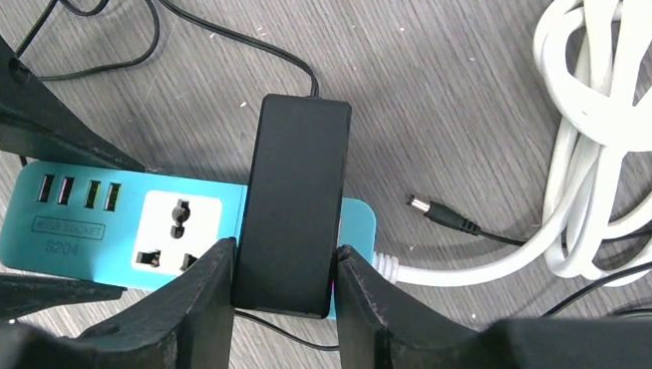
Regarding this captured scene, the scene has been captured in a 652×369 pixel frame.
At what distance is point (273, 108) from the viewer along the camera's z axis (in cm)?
14.4

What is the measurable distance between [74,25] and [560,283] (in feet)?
0.853

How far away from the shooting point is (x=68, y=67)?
204mm

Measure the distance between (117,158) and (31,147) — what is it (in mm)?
32

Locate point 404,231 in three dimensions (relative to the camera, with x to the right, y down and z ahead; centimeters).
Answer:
(3.6, 2.2, 20.5)

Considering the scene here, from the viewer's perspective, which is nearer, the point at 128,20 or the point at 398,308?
the point at 398,308

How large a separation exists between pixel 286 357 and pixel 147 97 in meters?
0.148

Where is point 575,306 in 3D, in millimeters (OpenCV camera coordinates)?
(115, 57, 205)

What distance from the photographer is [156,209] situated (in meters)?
0.173

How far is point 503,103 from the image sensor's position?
0.195 meters

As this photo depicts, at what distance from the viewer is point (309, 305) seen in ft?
0.414

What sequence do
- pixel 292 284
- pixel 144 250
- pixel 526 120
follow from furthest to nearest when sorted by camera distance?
pixel 526 120, pixel 144 250, pixel 292 284

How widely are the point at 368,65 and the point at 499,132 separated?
0.213 ft

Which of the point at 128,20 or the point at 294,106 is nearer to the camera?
the point at 294,106

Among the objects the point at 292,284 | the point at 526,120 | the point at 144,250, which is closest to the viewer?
the point at 292,284

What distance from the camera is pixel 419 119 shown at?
0.198 metres

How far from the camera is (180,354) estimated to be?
71 mm

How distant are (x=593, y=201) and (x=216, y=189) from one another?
0.151 m

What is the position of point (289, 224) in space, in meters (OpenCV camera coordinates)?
(-0.011, 0.013, 0.133)

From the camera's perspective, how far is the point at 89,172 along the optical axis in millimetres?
177

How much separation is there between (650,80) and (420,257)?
12.0 cm

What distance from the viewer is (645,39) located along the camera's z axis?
0.171 m

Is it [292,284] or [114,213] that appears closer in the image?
[292,284]
